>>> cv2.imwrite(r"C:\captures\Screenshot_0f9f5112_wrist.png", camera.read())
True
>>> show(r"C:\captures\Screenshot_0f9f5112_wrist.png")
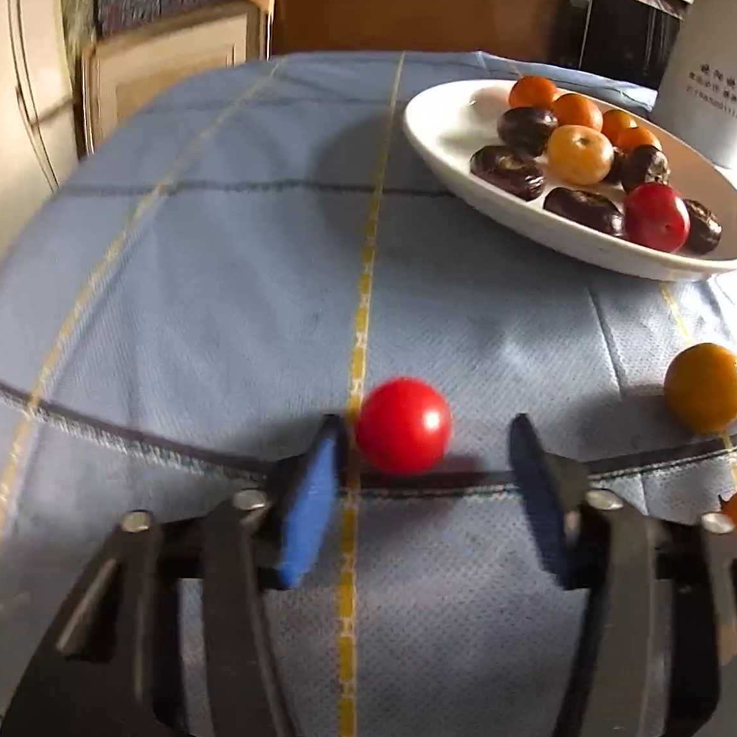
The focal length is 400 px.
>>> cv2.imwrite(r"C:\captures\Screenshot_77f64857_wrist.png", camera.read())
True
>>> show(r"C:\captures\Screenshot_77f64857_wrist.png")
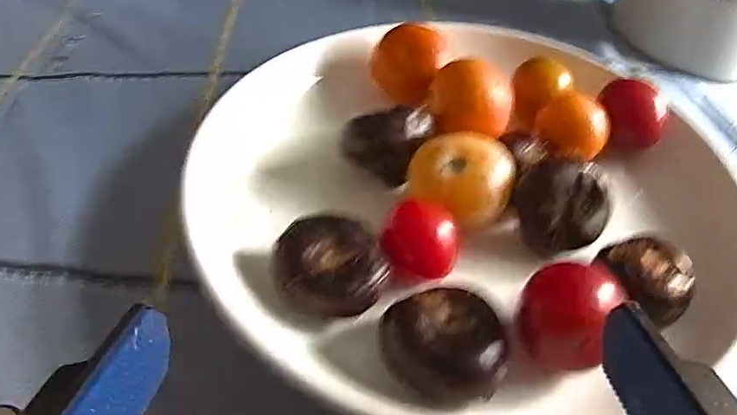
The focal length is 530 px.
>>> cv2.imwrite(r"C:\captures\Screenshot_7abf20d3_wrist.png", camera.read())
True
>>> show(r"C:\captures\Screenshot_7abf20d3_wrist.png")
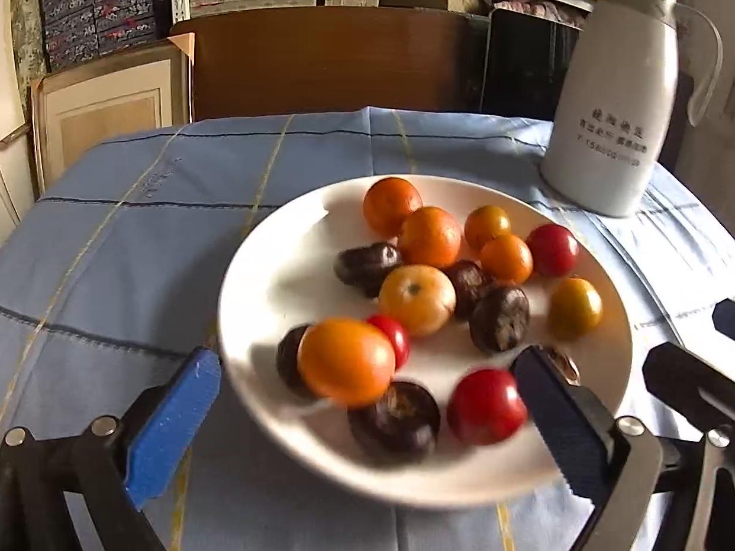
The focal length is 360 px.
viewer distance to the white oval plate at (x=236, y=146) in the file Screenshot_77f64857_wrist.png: 237 mm
